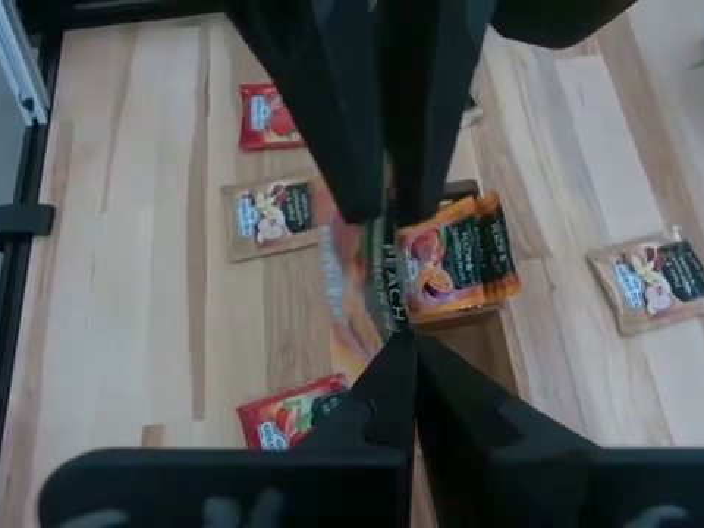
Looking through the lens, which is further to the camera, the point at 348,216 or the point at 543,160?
the point at 543,160

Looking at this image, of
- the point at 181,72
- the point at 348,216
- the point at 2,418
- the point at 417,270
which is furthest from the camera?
the point at 181,72

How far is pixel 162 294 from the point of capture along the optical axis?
0.364m

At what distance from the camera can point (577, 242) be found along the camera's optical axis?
1.167ft

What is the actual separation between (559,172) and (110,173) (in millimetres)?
371

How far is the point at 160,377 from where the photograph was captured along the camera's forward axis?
34.1 centimetres

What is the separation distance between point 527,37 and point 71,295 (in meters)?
0.359

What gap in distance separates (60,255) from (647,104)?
0.497m

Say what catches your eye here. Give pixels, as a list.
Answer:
- sachet [341, 279]

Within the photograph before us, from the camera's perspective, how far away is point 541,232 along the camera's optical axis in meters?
0.361

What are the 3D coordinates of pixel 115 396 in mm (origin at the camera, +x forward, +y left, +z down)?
(339, 167, 94)

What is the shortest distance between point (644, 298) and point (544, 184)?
0.370 feet

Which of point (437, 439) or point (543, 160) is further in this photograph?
point (543, 160)

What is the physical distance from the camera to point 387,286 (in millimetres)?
118

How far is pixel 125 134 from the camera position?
420 mm

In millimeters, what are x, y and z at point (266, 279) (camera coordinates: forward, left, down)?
(363, 64, 12)

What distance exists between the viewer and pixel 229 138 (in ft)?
1.347

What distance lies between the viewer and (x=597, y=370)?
322 mm
